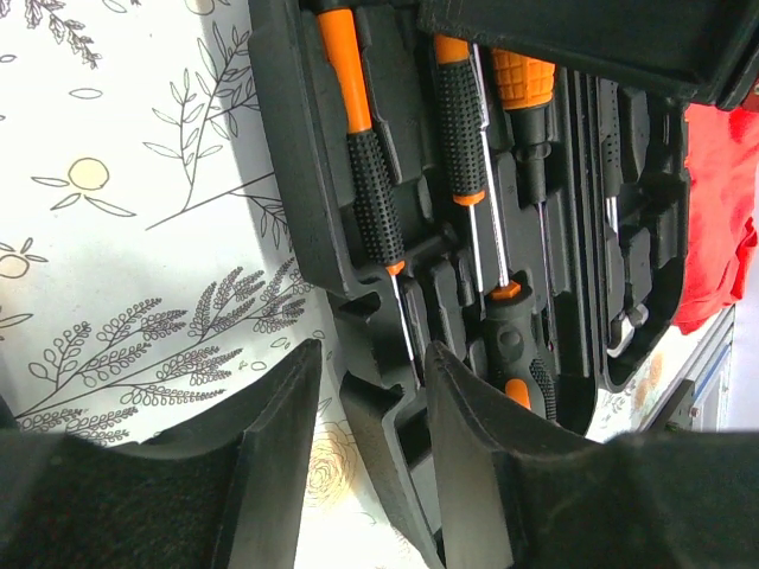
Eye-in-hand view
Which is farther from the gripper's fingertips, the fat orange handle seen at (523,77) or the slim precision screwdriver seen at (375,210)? fat orange handle
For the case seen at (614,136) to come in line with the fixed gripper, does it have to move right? No
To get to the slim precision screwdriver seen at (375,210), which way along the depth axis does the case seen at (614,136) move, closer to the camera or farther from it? closer
